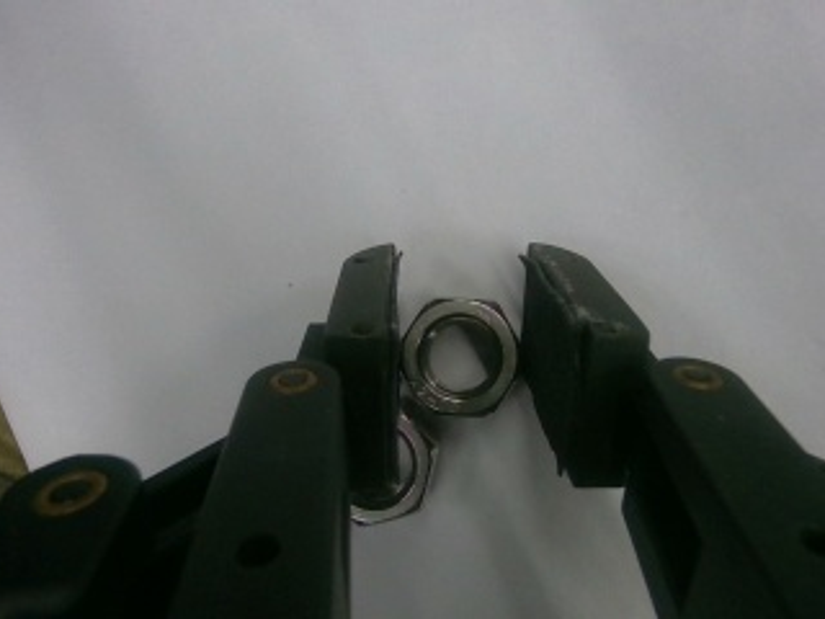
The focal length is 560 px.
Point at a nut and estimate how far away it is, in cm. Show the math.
Pixel: (473, 315)
Endpoints: (460, 300), (460, 413)
Size in pixels = 413 - 300 = 113 px
Physical size ≈ 1.7 cm
Distance from the camera = focal length × physical size / size in pixels = 560 × 1.7 / 113 = 8.4 cm
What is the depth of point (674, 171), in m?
0.11
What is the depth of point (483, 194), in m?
0.11
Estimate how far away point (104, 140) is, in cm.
12.2
